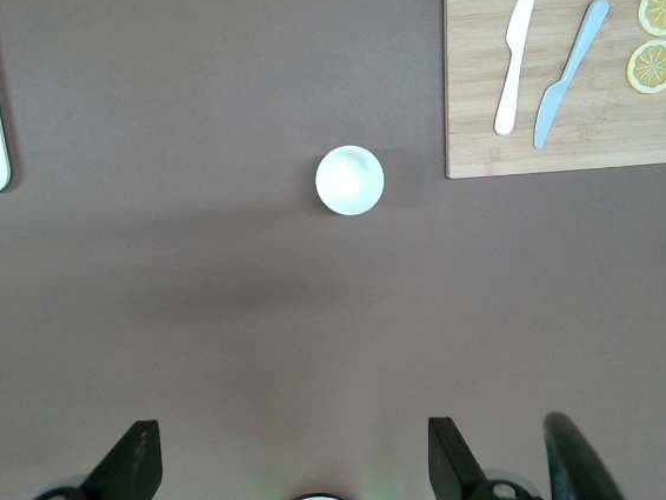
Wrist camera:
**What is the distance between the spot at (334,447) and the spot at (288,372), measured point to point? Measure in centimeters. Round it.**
14 cm

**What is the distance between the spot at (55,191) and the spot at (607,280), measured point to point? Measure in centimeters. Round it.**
75 cm

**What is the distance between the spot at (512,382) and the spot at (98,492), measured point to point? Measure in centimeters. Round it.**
65 cm

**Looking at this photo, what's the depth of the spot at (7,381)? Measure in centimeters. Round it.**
66 cm

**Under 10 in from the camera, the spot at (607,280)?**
no

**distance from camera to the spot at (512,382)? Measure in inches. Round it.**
26 in

